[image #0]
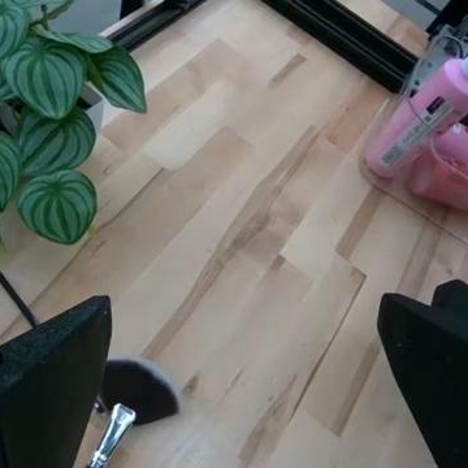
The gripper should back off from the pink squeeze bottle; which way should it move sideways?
Left

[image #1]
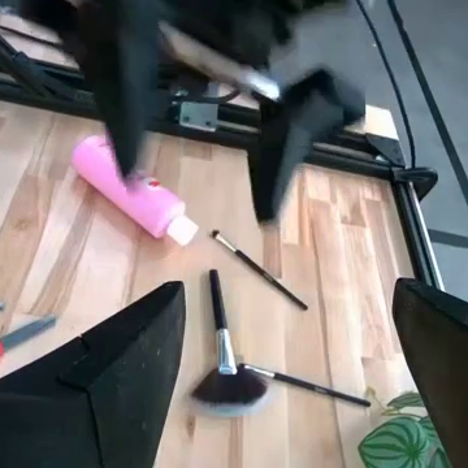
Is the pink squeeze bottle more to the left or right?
Left

